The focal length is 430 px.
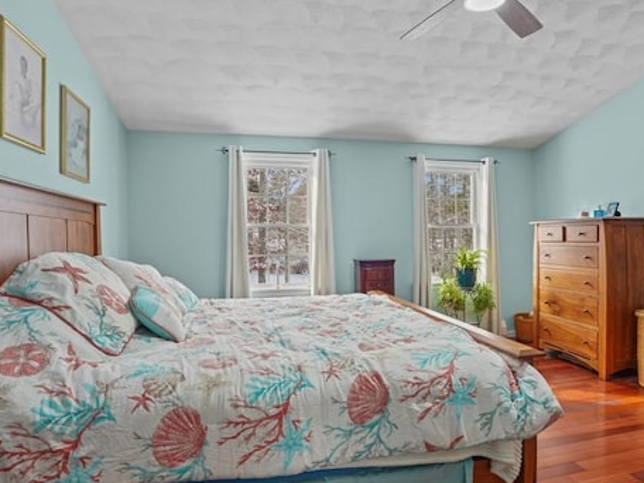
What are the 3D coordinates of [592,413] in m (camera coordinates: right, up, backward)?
(1.83, -1.16, -2.80)

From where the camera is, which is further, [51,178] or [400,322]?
[51,178]

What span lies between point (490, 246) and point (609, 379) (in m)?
1.92

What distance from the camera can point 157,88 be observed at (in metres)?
3.80

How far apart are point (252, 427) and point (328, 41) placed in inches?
112

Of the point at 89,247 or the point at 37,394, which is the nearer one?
the point at 37,394

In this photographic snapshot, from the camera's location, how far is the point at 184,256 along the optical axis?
4.56 m

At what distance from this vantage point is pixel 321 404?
1398mm

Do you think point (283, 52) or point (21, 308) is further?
point (283, 52)

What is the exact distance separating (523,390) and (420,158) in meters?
3.67

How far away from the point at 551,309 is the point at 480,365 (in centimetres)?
309

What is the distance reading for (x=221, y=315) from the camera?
2546 mm

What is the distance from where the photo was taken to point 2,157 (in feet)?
6.90

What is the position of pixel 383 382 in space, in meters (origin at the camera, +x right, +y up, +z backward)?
(0.21, -0.47, -1.45)

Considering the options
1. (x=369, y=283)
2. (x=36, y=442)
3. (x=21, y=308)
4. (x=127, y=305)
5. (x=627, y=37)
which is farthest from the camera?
(x=369, y=283)

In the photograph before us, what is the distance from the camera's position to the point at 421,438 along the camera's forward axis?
1.43 metres

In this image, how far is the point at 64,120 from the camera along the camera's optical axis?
284cm

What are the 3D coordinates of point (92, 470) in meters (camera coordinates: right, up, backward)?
(-0.64, -0.65, -1.28)

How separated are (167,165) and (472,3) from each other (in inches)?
132

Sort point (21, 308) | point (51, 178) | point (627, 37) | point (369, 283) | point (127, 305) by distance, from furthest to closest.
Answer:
1. point (369, 283)
2. point (627, 37)
3. point (51, 178)
4. point (127, 305)
5. point (21, 308)

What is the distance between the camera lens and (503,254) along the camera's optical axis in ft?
16.9

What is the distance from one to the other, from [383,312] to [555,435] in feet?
4.17

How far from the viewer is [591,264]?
3579 mm
